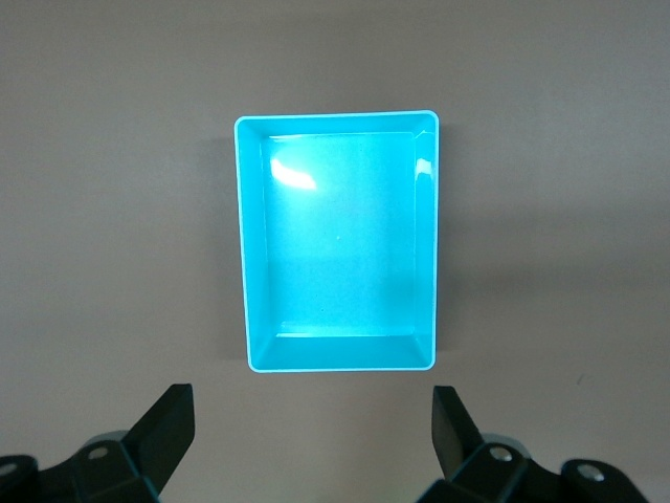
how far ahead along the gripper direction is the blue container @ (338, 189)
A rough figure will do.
43 centimeters
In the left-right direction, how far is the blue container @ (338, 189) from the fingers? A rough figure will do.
1 centimeter right
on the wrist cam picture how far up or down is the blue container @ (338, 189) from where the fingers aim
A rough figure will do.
12 centimeters up
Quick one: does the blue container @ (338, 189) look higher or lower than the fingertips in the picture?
higher
